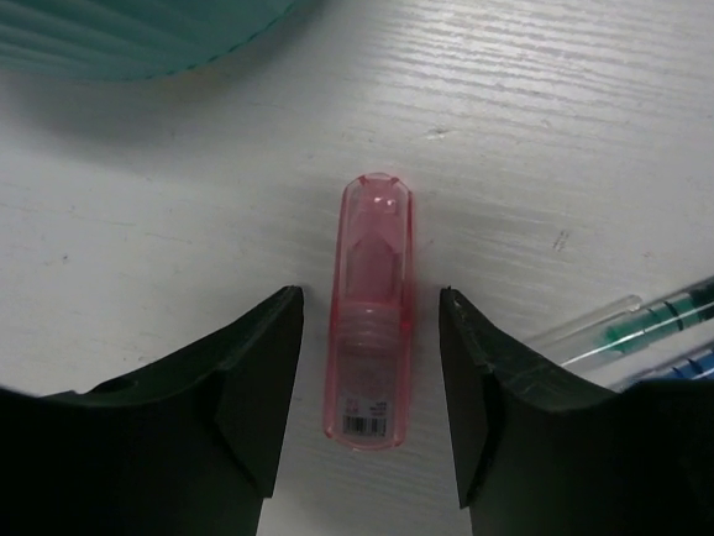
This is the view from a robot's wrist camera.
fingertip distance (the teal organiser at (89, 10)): 101 mm
